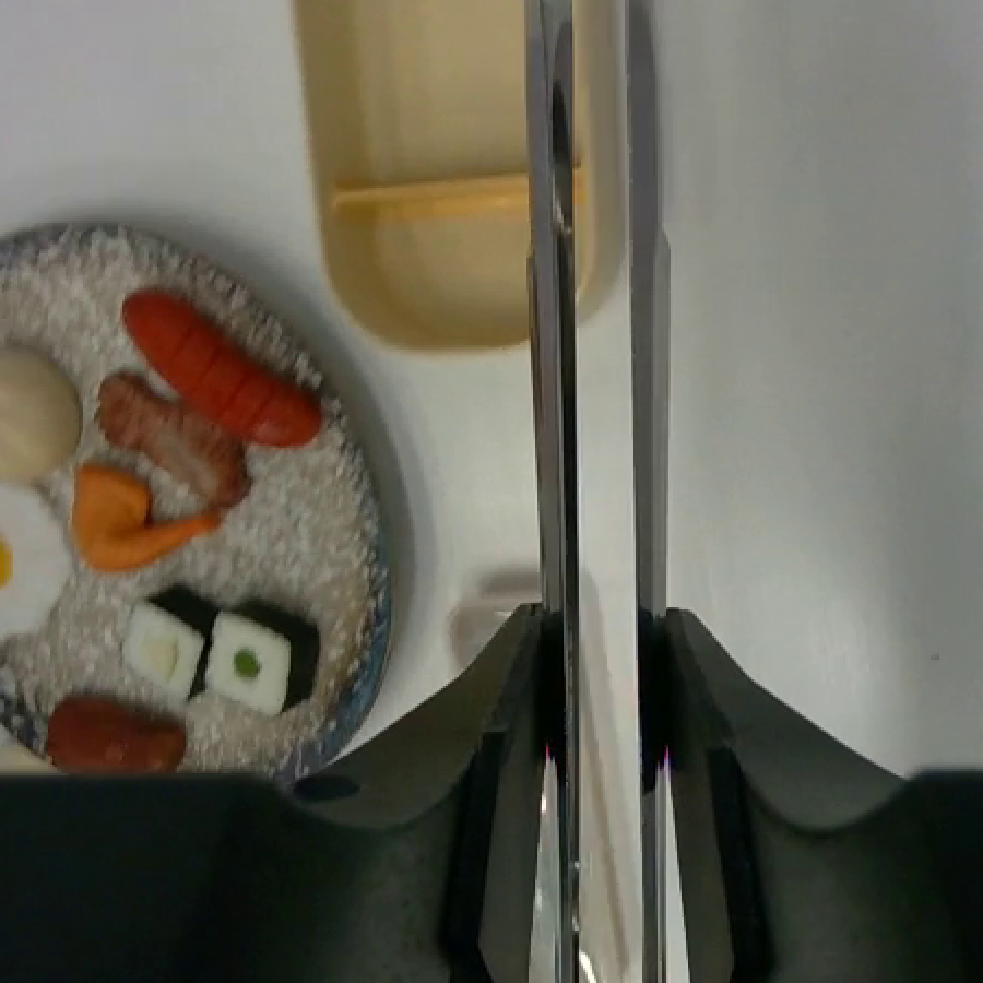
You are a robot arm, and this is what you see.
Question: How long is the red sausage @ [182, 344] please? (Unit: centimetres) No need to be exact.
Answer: about 9 cm

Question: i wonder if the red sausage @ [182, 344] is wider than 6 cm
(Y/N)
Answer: N

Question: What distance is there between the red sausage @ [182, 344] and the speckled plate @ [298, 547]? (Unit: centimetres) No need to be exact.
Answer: about 10 cm

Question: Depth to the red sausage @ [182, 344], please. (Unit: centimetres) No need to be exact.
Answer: about 34 cm

